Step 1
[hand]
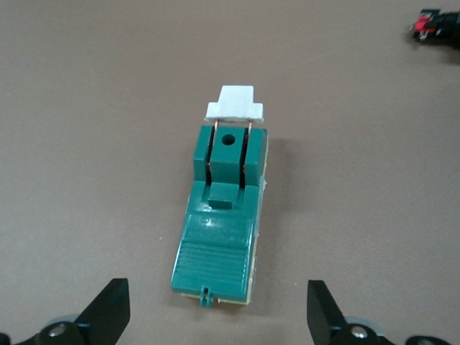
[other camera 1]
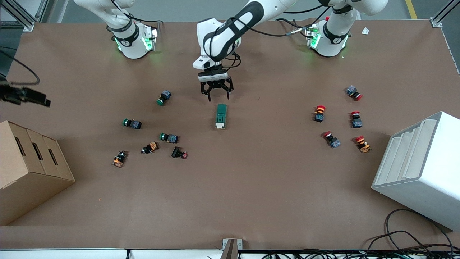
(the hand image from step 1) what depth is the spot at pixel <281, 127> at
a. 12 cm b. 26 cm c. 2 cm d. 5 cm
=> b. 26 cm
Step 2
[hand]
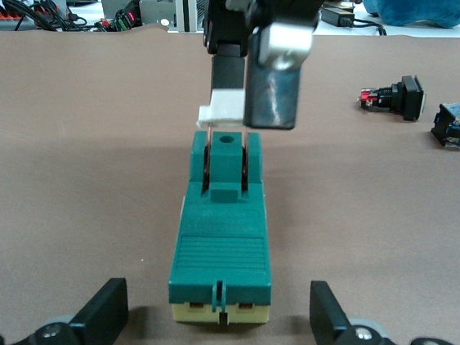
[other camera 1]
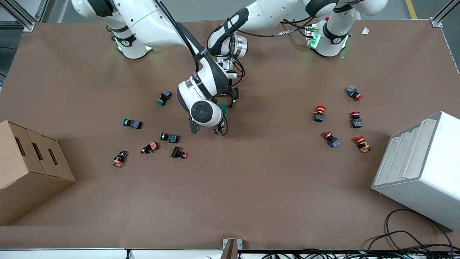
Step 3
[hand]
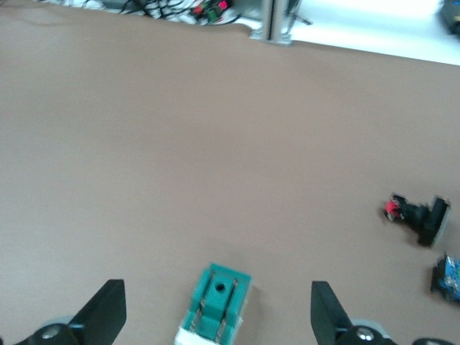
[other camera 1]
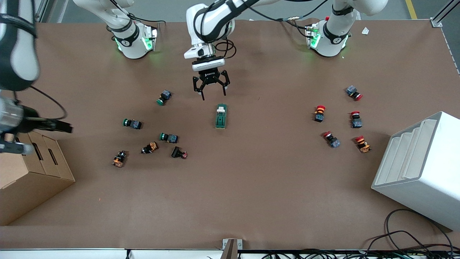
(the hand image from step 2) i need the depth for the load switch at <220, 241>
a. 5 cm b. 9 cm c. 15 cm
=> c. 15 cm
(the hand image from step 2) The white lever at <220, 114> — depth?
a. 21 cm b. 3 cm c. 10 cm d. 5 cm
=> a. 21 cm
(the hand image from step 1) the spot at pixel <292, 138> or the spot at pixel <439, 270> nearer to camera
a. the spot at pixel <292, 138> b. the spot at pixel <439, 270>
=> b. the spot at pixel <439, 270>
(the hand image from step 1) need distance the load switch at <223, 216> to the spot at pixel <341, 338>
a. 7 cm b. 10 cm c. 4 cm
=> b. 10 cm
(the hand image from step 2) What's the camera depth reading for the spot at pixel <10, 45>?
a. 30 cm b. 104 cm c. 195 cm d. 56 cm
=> d. 56 cm
